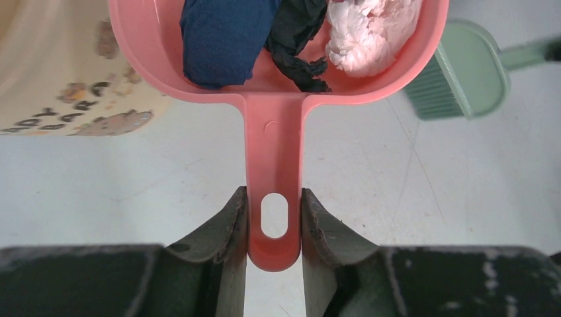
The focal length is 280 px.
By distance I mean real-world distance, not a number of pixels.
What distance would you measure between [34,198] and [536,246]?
2.378ft

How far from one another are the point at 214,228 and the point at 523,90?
468mm

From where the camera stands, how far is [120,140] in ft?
1.36

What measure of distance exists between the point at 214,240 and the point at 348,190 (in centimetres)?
33.8

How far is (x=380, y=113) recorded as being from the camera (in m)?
0.39

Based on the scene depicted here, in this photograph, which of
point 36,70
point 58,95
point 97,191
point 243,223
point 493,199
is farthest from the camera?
point 97,191

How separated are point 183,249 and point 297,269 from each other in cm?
36.1

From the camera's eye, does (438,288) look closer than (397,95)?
Yes

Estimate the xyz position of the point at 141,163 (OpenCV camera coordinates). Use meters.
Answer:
(-0.206, 0.005, 0.415)

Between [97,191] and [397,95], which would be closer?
[397,95]

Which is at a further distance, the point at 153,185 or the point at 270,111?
the point at 153,185

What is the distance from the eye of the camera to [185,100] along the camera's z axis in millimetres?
122

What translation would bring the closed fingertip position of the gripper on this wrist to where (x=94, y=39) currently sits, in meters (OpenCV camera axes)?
(-0.135, -0.106, 0.056)

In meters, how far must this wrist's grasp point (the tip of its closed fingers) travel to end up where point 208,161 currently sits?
0.28

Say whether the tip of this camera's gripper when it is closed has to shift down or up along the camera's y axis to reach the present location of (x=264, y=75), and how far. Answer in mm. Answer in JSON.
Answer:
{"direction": "up", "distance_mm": 59}

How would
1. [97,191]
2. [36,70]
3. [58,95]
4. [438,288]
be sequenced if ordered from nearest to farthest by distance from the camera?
1. [438,288]
2. [36,70]
3. [58,95]
4. [97,191]

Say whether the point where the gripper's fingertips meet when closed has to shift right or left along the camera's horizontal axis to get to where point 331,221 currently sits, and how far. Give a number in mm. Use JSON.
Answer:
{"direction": "right", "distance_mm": 18}

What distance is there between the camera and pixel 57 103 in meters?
0.22

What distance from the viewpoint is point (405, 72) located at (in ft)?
0.38

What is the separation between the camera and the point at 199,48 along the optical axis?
0.426 ft

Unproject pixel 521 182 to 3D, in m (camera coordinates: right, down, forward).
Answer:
(0.326, 0.031, 0.383)

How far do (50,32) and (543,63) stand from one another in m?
0.37

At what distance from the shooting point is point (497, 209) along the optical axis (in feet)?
1.26

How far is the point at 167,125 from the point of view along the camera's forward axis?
0.41 metres

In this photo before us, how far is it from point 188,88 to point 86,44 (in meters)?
0.13

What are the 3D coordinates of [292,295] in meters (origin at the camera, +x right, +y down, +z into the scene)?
(0.014, 0.194, 0.405)
